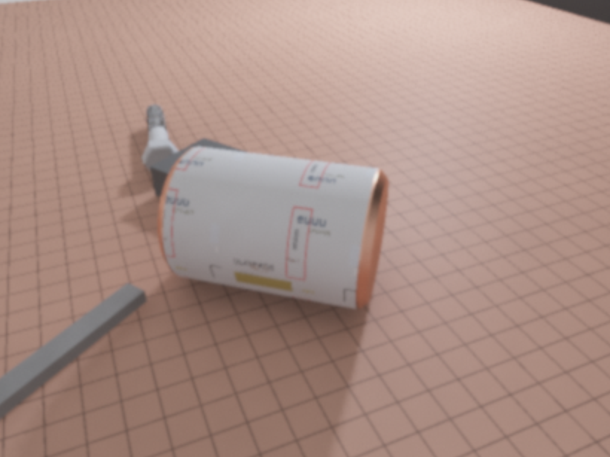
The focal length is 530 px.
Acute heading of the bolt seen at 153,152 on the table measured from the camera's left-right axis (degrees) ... 74 deg
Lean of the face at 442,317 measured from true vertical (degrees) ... 90 deg
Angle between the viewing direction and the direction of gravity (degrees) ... 55 deg
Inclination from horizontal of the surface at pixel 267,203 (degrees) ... 38 deg
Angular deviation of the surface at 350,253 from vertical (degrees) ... 24 deg
